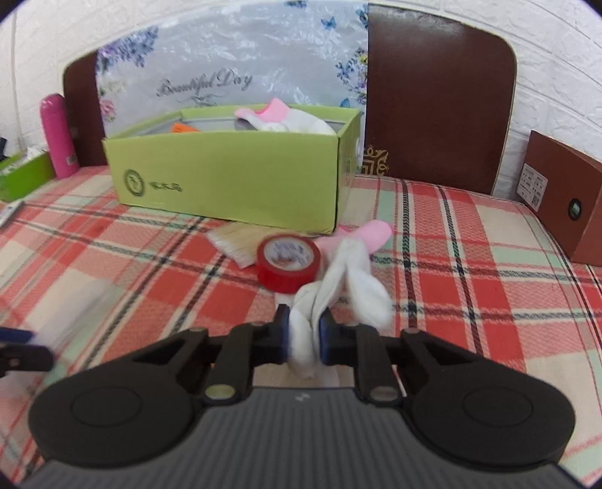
**Question:** Is the spot at pixel column 288, row 260 nearer the camera than the spot at pixel column 470, row 131 is? Reply YES or NO.
**Answer:** YES

**Question:** Guess how far the spot at pixel column 199, row 70 is from the lens. [cm] No need to be exact.
**Answer:** Close to 34 centimeters.

**Question:** Please report the distance between the lens and the spot at pixel column 169, row 401. [cm] No need to be exact.
**Answer:** 5 centimeters or so.

